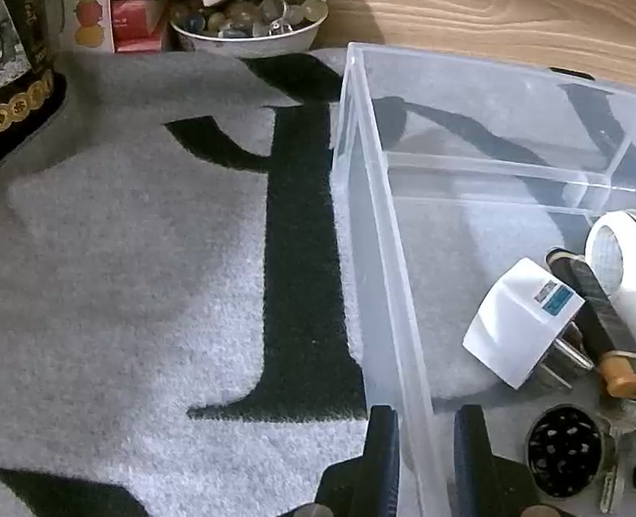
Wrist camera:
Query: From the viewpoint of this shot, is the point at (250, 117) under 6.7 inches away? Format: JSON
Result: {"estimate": false}
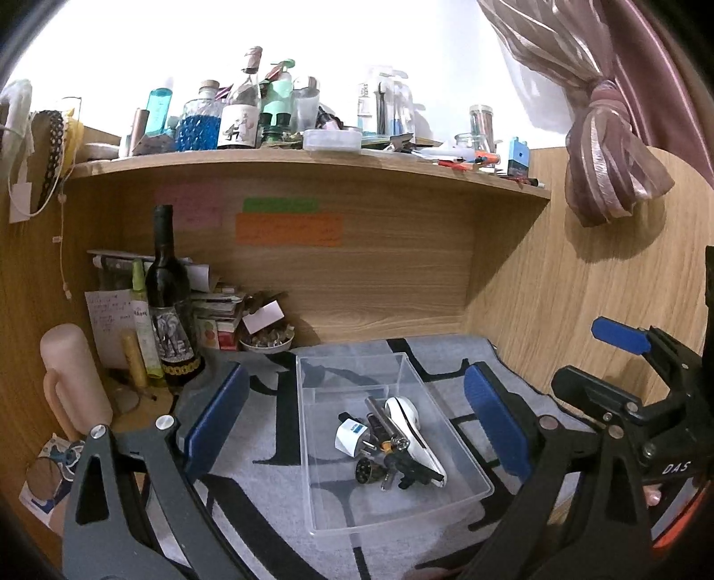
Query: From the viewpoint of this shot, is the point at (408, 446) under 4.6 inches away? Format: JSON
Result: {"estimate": false}
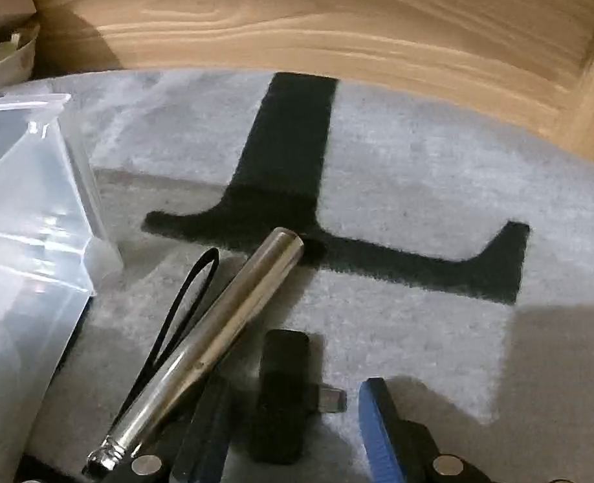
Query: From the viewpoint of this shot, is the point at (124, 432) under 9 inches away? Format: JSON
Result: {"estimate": true}
